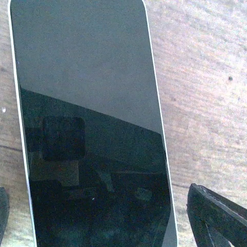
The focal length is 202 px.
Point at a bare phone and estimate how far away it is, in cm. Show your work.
Position in the image: (89, 103)
Opposite edges: (21, 131), (161, 116)
Size in pixels = sqrt((161 - 21)**2 + (131 - 116)**2) = 141 px
Physical size ~ 7.0 cm
Depth = focal length * physical size / size in pixels = 202 * 7.0 / 141 = 10.0 cm
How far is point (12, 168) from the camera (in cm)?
9.9
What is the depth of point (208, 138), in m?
0.12
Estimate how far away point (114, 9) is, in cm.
10.4
